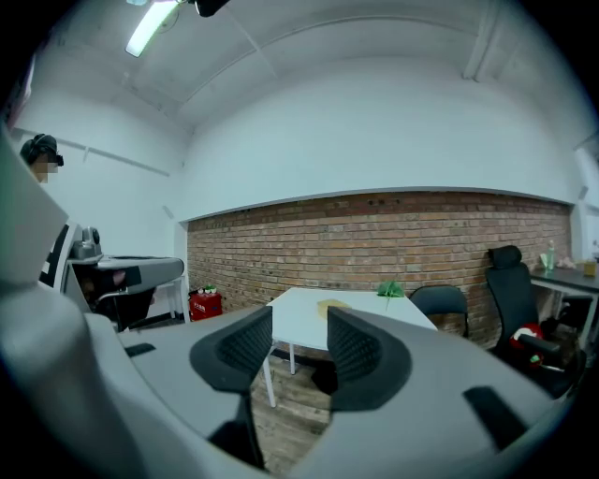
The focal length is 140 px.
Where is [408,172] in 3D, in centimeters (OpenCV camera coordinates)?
(67.1, -40.6, 70.6)

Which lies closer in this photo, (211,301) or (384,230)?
(384,230)

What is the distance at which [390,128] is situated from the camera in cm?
73.8

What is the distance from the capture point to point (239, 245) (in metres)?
1.31

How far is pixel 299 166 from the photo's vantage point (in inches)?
37.98

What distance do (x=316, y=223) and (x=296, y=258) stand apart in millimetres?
317

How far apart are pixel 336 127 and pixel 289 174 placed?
50.5 cm

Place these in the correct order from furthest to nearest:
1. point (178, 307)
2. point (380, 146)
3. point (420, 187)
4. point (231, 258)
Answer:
point (178, 307) → point (231, 258) → point (380, 146) → point (420, 187)

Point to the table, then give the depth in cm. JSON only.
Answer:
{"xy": [299, 316], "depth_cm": 60.1}

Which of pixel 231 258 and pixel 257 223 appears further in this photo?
pixel 231 258

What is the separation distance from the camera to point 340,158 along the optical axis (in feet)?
2.83

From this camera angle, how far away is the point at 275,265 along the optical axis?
1154mm

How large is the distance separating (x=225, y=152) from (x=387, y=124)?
1547 millimetres

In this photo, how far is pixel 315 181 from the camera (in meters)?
0.92

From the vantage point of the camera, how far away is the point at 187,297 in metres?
1.37

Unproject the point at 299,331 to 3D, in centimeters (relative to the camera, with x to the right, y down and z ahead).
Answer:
(-0.5, 35.3, 47.6)

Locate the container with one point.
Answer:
(330, 305)

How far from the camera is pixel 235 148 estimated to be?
48.74 inches

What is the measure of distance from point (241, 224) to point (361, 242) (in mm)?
1076
